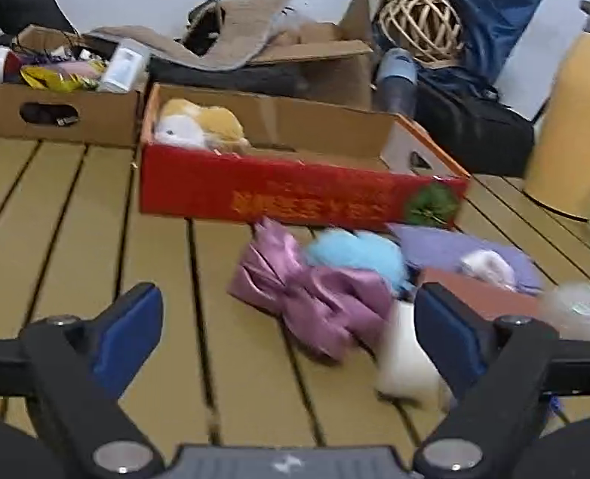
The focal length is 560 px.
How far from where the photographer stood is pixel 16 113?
586 mm

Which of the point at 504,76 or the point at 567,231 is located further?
the point at 504,76

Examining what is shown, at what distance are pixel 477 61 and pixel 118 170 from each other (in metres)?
0.82

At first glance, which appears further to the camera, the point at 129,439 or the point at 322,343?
the point at 322,343

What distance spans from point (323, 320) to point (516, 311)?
0.515ft

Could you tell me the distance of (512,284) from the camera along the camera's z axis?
44.8 cm

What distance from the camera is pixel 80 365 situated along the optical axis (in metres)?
0.09

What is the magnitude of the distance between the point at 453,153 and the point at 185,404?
0.60 m

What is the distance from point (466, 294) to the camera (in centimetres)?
41.6

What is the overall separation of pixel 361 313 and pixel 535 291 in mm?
200

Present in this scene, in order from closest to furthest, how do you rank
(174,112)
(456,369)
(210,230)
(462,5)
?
(456,369) → (210,230) → (174,112) → (462,5)

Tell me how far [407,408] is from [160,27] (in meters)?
1.03

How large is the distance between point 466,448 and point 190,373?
0.951ft

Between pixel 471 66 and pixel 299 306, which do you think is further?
pixel 471 66

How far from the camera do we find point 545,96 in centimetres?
140.1

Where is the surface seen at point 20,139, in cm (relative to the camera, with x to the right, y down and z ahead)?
(-32.3, -10.9, 60.0)

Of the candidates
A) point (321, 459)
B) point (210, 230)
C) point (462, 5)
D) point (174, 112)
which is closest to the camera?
point (321, 459)

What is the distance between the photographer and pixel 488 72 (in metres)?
1.11

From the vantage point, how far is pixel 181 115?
0.62 m

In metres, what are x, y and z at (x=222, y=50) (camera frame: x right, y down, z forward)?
(-0.110, -0.284, 0.811)

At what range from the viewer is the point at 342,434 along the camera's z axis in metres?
0.31

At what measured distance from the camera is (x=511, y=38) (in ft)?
3.59

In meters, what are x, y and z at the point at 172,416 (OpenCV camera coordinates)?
(-0.068, 0.101, 0.302)
